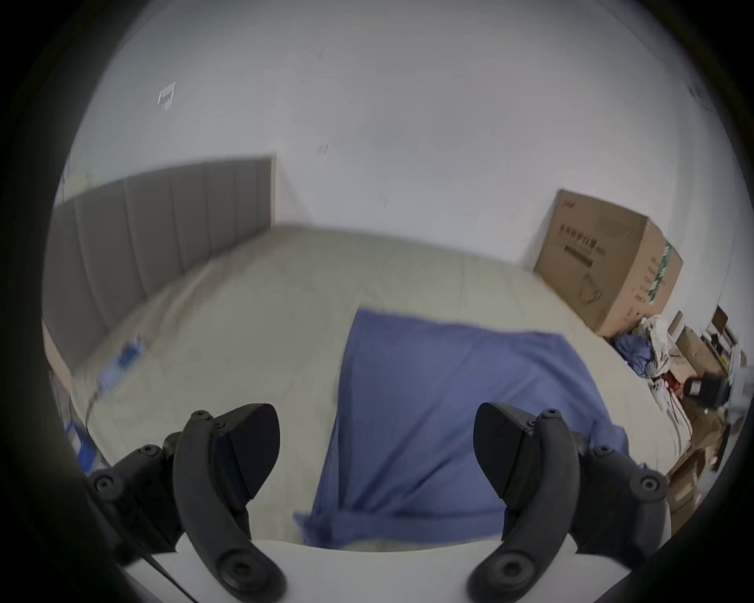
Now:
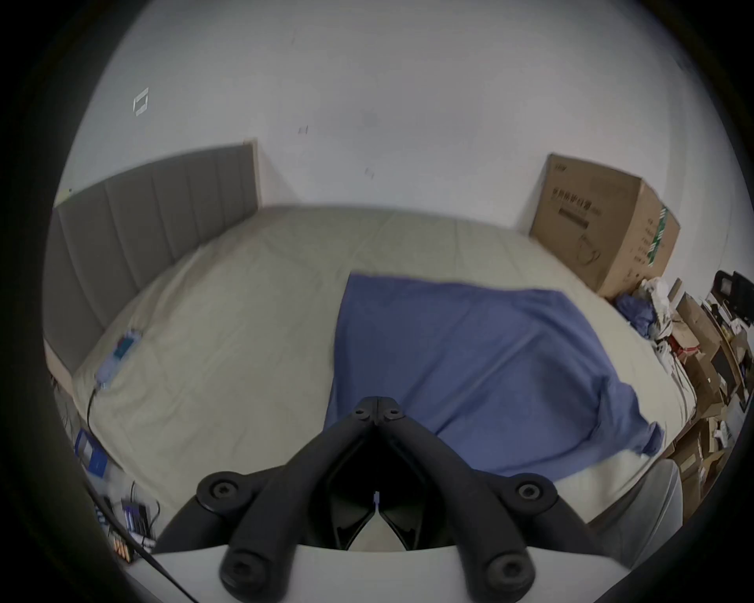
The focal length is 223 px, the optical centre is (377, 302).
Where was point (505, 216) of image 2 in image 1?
[511, 251]
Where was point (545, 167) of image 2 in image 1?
[554, 202]
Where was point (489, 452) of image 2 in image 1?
[477, 492]
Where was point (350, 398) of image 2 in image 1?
[352, 435]
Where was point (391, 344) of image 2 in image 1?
[393, 385]
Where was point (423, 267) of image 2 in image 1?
[429, 305]
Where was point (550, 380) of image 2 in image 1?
hidden
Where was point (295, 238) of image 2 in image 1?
[306, 263]
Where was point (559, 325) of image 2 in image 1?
[556, 370]
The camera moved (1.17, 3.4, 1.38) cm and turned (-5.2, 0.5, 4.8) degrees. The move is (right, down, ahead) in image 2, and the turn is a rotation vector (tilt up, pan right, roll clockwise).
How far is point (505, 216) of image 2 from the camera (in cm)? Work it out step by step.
In image 1: (511, 251)
Lens distortion: too large to triangulate
Depth by eye ≈ 102.3 cm
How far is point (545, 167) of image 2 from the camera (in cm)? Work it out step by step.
In image 1: (554, 202)
Lens distortion: too large to triangulate
Depth by eye ≈ 81.4 cm
